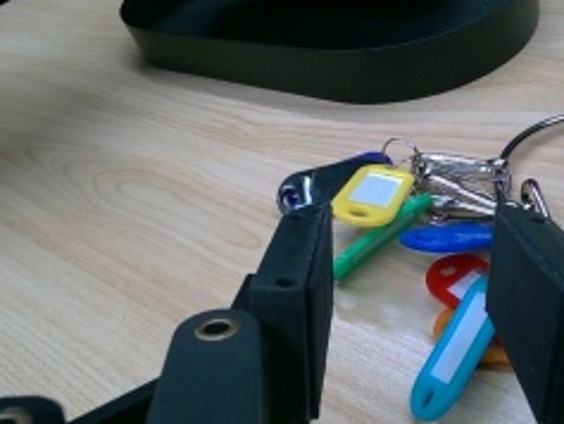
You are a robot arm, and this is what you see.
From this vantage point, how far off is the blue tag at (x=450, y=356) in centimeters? I'd estimate 13.6 cm.
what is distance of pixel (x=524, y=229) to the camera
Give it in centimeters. Around 8.6 cm.
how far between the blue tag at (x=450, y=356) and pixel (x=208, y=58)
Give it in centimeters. I get 24.0 cm.
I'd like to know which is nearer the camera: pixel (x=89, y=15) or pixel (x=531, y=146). Closer: pixel (x=531, y=146)
